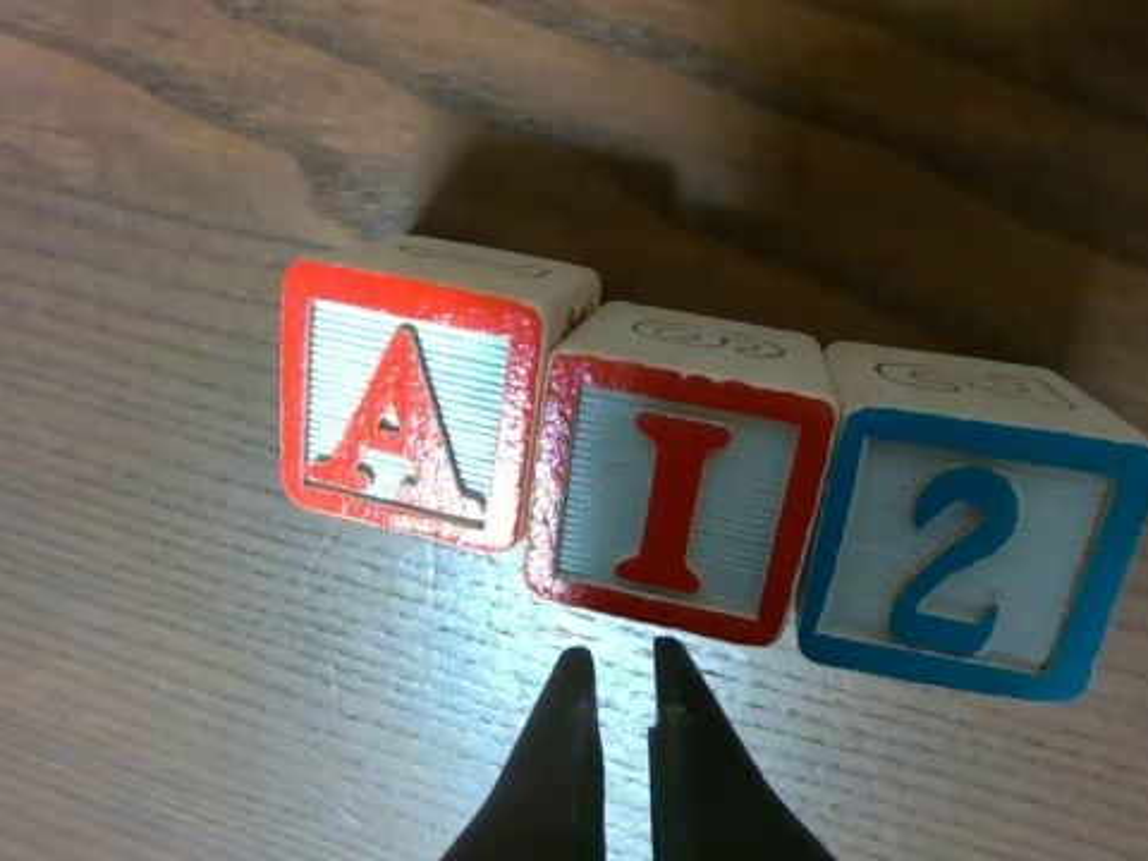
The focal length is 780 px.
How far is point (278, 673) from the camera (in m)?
0.14
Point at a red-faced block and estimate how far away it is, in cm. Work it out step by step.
Location: (692, 402)
Edge pixels: (537, 446), (817, 496)
Span in pixels = √((817 - 537)² + (496 - 446)²) = 284 px
Actual span ≈ 2.9 cm
Depth = focal length · actual span / span in pixels = 780 · 2.9 / 284 = 8.0 cm
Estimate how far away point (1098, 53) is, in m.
0.09
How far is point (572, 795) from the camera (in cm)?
6.1
